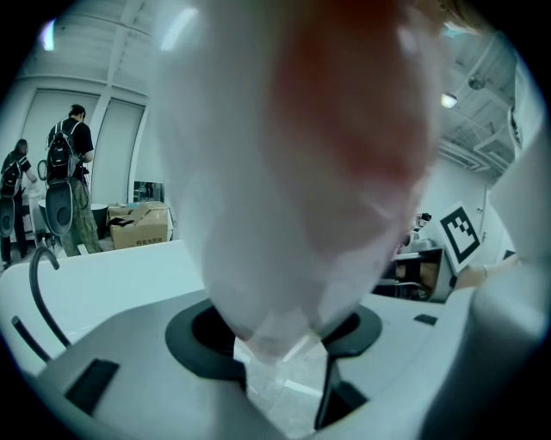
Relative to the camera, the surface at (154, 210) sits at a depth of 141.9 cm.
